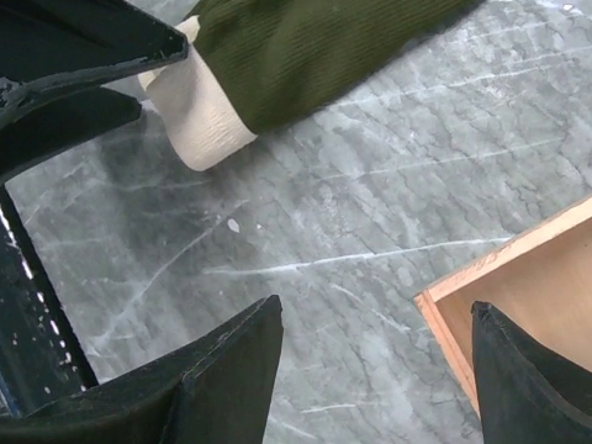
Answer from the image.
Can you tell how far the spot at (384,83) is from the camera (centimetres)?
25.8 centimetres
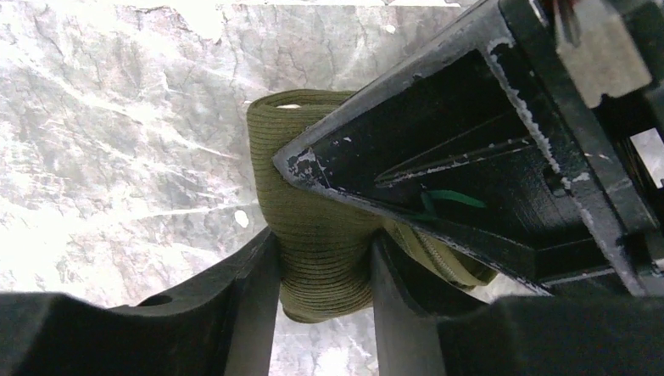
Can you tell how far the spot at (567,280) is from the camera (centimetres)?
8.7 centimetres
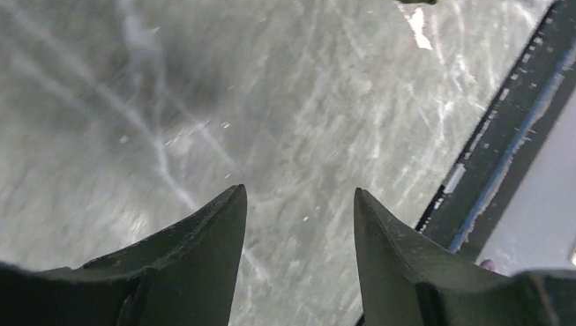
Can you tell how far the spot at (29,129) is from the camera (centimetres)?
16.3 centimetres
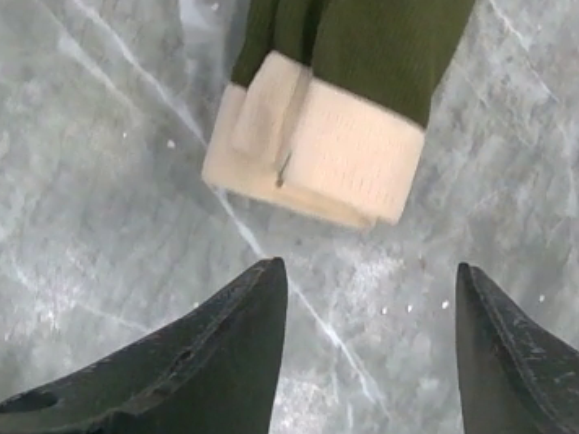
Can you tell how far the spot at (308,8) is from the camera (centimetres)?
24.6 centimetres
